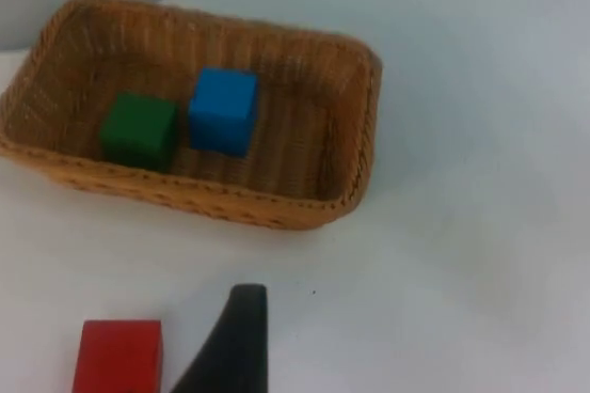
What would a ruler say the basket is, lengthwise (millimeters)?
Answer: 294
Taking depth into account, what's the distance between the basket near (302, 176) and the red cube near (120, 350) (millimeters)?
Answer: 216
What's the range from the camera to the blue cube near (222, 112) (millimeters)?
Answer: 526
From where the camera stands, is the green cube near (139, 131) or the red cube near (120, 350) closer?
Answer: red cube
